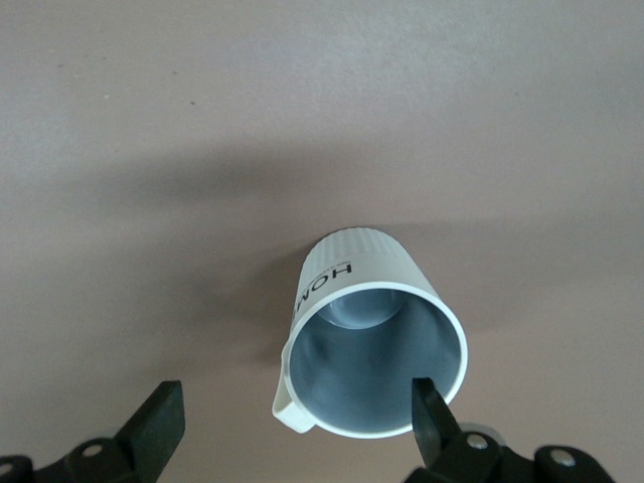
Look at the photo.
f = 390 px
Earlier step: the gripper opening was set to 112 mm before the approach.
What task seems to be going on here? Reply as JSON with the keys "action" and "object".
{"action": "grasp", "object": "mug"}
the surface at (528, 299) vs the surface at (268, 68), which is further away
The surface at (528, 299).
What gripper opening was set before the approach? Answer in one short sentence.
The gripper opening was set to 112 mm.
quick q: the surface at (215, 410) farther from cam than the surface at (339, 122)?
Yes.
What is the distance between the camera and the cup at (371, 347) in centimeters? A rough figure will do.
About 25 cm.
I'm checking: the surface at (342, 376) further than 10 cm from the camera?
Yes.
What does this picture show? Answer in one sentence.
A white mug with a blue-grey inside lies on its side on a plain beige-grey surface, with two black gripper fingers reaching in from the bottom of the view.
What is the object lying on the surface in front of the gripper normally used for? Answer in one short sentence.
It is normally used for drinking beverages such as coffee or tea.
